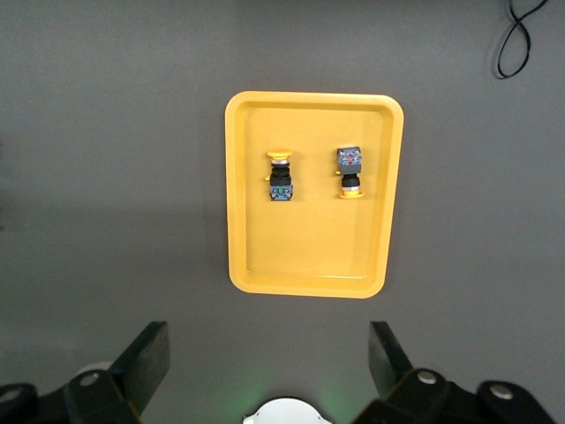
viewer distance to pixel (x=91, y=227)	24 inches
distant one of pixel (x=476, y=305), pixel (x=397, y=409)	pixel (x=476, y=305)
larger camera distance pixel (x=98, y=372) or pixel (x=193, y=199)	pixel (x=193, y=199)
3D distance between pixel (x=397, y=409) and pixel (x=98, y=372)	4 inches
